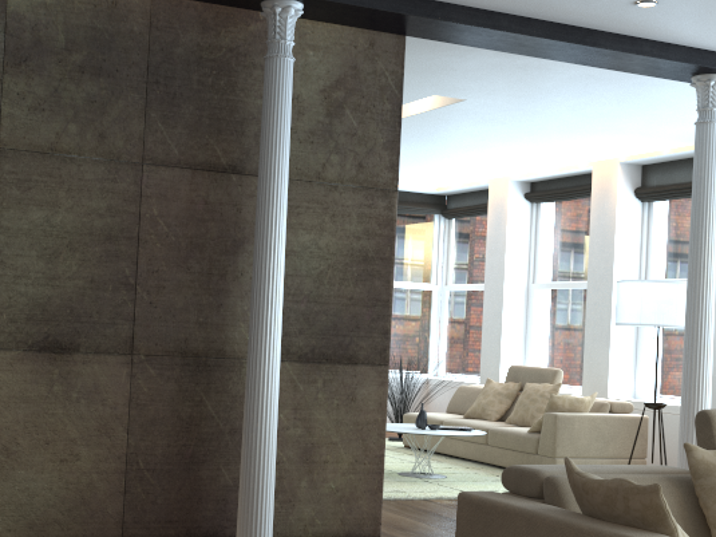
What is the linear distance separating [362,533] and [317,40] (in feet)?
9.15

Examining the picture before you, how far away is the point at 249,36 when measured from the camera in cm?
648

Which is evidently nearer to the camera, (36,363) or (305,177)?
(36,363)

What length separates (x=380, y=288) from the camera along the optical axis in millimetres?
6826

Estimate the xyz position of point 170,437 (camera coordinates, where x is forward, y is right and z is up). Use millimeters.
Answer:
(6213, -993, -894)

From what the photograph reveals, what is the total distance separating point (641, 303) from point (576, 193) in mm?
3360

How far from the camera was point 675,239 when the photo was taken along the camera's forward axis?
11.8 metres

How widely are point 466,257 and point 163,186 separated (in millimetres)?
9057

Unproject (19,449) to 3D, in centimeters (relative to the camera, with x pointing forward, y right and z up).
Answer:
(584, -170, -91)

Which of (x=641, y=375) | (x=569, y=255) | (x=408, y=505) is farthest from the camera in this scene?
(x=569, y=255)

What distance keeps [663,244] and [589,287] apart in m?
0.84

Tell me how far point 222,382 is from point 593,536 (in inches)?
114

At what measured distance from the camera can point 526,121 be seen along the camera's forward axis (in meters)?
9.98

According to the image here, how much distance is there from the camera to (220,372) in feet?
20.8

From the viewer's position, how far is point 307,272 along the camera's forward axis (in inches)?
260

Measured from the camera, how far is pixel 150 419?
6.16m

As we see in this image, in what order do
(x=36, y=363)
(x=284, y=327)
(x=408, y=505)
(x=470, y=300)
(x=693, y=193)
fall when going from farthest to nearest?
(x=470, y=300)
(x=408, y=505)
(x=693, y=193)
(x=284, y=327)
(x=36, y=363)

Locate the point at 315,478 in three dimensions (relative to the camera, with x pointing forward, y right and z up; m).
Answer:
(6.60, -0.24, -1.17)

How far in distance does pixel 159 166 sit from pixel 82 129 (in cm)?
45

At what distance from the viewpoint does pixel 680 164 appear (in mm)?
11651

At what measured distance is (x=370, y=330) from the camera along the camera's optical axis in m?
6.79

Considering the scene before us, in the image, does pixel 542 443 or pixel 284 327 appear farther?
pixel 542 443

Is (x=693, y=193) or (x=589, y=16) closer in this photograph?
(x=589, y=16)
